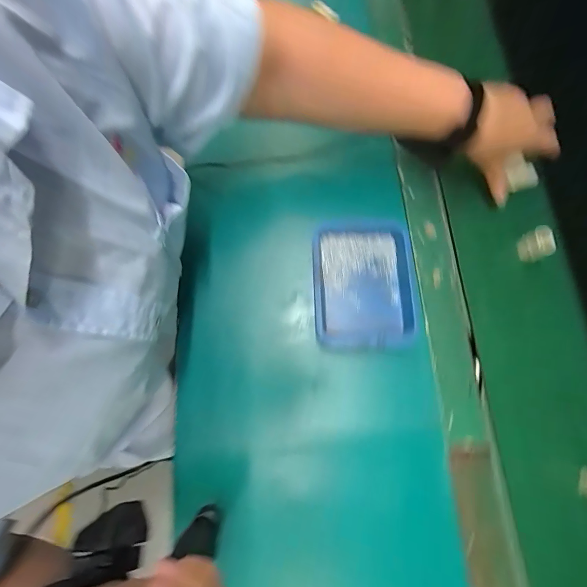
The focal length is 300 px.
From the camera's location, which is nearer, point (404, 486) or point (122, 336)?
point (122, 336)

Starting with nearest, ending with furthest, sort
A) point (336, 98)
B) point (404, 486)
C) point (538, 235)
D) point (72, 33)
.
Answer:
point (72, 33)
point (336, 98)
point (538, 235)
point (404, 486)

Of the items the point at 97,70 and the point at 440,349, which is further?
the point at 440,349

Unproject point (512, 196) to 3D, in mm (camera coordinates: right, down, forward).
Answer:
(296, -132, 409)

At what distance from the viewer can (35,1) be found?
15.6 centimetres

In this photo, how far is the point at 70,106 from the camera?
0.584 ft

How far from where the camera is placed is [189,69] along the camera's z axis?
0.229 meters

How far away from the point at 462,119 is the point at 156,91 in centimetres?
29.2

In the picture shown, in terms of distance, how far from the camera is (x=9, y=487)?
0.592 feet

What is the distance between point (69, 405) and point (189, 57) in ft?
0.848

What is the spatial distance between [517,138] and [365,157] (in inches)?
6.50

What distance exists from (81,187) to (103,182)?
1.6 cm

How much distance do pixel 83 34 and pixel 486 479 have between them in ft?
1.666

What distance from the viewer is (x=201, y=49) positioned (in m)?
0.221

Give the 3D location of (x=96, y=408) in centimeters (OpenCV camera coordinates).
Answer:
(-14.2, 8.3, 21.8)

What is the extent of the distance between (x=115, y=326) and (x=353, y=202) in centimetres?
35.1

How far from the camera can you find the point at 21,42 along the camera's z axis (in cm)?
15.4

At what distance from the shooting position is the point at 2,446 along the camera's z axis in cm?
17.4

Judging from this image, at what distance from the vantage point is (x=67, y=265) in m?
0.199

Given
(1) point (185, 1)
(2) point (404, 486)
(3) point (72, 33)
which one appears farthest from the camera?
(2) point (404, 486)

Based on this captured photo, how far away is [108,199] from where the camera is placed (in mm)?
211

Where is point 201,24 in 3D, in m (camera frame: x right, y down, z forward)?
(-0.066, -0.193, 0.217)

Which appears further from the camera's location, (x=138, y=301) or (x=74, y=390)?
(x=138, y=301)
